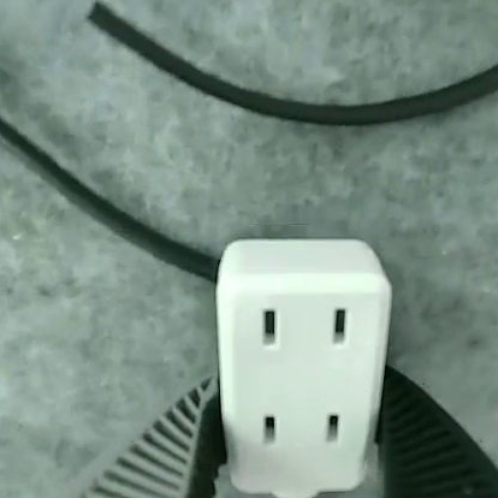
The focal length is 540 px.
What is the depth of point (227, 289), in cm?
9.2
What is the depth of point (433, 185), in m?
0.118
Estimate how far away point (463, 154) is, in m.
0.117
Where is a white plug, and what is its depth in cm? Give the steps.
Pixel: (302, 306)
Edge pixels: (219, 369), (383, 369)
Apparent size = 383 - 219 = 164 px
Real size ≈ 3.0 cm
Distance from the camera = focal length · real size / apparent size = 540 · 3.0 / 164 = 9.9 cm
